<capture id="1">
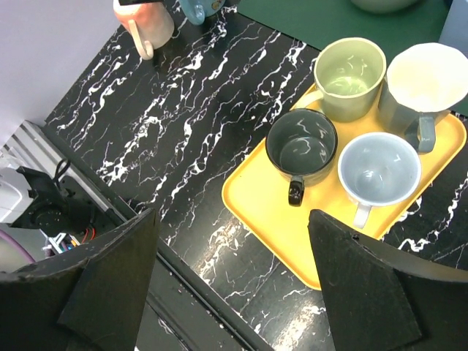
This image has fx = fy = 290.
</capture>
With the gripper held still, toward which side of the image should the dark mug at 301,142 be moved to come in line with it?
left
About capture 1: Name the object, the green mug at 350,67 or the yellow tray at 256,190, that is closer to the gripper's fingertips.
yellow tray
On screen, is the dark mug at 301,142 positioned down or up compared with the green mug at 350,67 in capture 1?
down
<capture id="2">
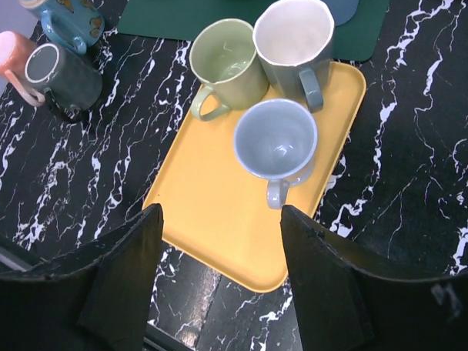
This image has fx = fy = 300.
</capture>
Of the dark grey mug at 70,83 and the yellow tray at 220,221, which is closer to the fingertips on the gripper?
yellow tray
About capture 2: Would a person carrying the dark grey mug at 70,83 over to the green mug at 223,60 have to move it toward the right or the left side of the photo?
right
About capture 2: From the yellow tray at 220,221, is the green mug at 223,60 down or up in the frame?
up
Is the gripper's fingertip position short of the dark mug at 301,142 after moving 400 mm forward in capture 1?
No
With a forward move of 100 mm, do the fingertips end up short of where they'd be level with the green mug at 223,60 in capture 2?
Yes
